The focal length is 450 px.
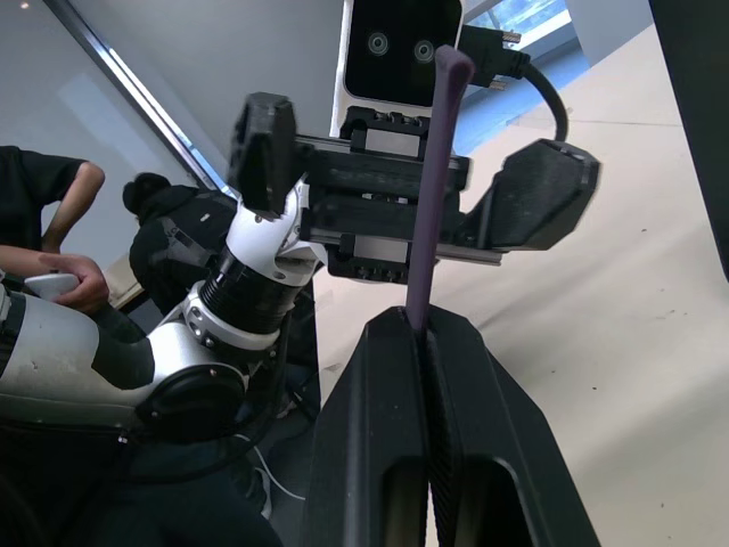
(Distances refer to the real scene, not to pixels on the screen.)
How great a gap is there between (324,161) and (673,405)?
0.633 ft

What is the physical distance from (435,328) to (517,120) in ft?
2.159

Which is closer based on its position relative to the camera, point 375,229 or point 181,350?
point 375,229

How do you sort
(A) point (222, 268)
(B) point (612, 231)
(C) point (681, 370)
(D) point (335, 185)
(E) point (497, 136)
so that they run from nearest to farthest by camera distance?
(D) point (335, 185)
(C) point (681, 370)
(A) point (222, 268)
(B) point (612, 231)
(E) point (497, 136)

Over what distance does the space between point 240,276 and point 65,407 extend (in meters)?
0.113

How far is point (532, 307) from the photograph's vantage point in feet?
1.037

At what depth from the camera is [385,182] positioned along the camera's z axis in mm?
145

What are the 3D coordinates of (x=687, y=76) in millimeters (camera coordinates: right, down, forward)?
(118, -72, 162)

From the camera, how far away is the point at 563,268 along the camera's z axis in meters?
0.330

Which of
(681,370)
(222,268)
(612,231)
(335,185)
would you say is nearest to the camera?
(335,185)

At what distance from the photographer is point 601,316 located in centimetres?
27.3

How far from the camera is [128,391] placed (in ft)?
0.841

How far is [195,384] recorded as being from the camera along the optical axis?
0.261 metres

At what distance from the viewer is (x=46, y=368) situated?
225 millimetres

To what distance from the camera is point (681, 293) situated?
0.251m

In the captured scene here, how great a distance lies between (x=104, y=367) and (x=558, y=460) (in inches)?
10.14

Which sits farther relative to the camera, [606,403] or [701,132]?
[606,403]

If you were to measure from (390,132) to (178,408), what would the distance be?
206mm

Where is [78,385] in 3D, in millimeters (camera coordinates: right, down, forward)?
(-153, 60, 236)

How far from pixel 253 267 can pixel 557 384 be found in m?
0.184

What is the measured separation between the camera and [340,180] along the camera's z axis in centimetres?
14.6

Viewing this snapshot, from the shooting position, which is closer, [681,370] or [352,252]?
[352,252]

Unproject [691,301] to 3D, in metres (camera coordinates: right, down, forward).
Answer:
(0.179, 0.015, 0.243)
